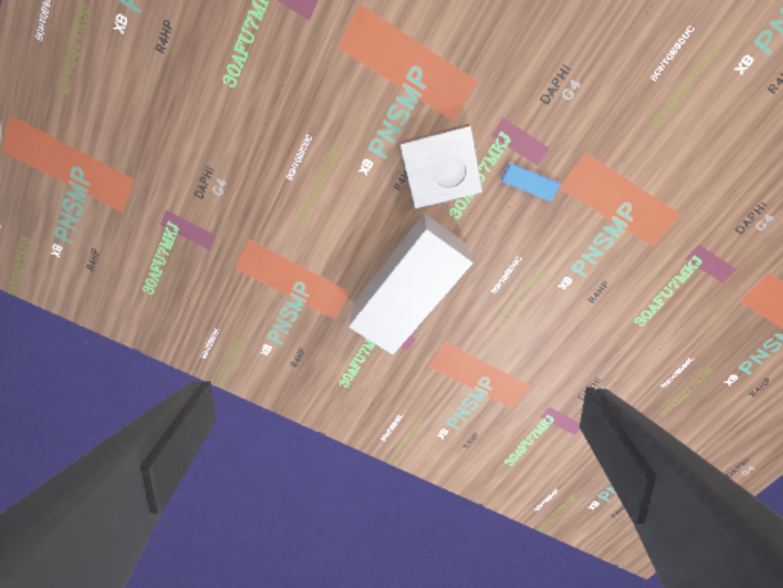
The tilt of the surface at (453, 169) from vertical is 89°.
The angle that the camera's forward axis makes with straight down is 26°.
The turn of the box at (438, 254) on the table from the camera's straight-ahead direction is 33°.
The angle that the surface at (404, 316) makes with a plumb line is 90°.
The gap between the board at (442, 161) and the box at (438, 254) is 0.010 m.
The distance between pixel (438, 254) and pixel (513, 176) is 0.100 m.
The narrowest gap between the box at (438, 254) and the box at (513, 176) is 0.066 m.
